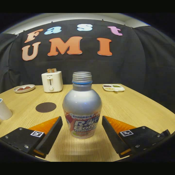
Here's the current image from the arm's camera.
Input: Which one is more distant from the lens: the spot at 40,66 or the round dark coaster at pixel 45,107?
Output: The spot at 40,66.
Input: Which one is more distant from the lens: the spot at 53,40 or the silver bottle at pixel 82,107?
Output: The spot at 53,40.
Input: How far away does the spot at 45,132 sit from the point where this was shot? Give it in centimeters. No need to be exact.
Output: Its depth is about 8 centimeters.
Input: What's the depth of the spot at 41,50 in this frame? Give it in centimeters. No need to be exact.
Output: The camera is 72 centimeters from the spot at 41,50.
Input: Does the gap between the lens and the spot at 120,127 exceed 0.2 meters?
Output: No
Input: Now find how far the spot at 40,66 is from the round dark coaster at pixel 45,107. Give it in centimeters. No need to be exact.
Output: It's about 70 centimeters.
